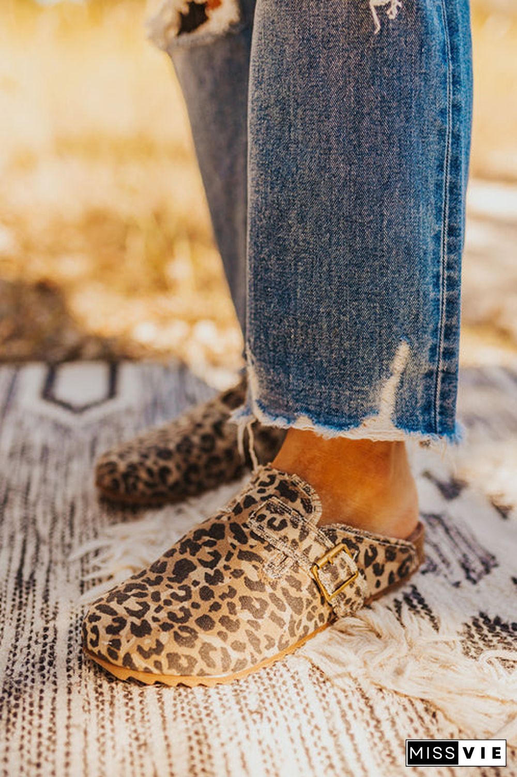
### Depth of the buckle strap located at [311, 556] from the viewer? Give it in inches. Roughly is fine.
29 inches

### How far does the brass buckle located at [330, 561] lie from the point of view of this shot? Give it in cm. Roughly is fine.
73 centimetres

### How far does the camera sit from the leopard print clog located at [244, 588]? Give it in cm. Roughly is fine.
71 centimetres

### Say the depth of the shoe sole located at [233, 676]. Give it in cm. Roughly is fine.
69 centimetres

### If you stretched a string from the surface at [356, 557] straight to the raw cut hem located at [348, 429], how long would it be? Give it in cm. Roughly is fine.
10 centimetres

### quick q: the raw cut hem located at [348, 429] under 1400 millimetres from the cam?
yes

